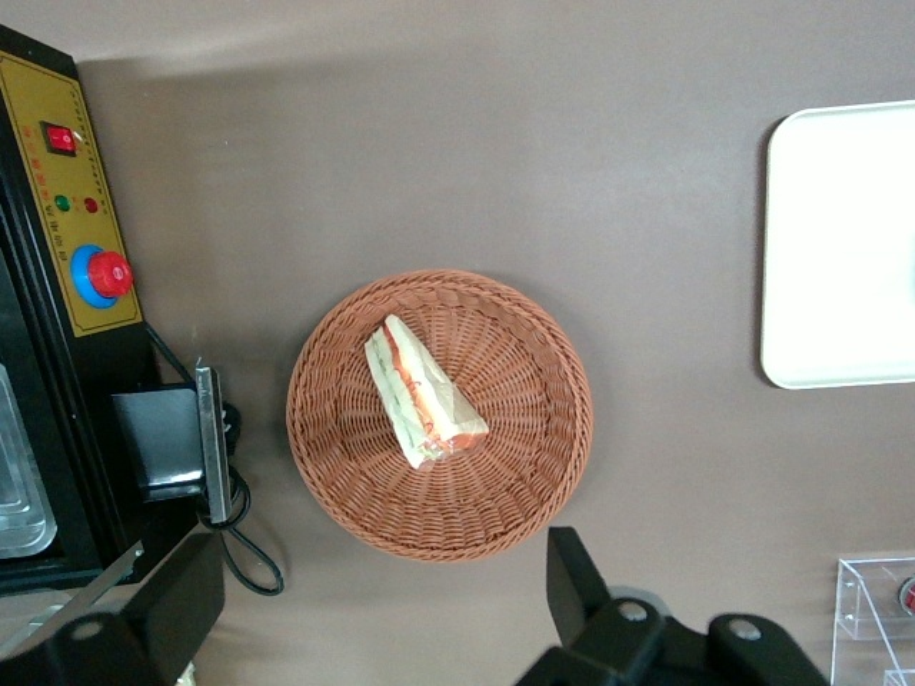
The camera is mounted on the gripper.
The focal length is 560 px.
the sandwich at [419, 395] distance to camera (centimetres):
48
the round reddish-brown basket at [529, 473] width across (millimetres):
291
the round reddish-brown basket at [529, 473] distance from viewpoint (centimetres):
57
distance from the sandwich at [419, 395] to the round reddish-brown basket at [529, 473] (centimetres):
17
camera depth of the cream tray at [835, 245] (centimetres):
53
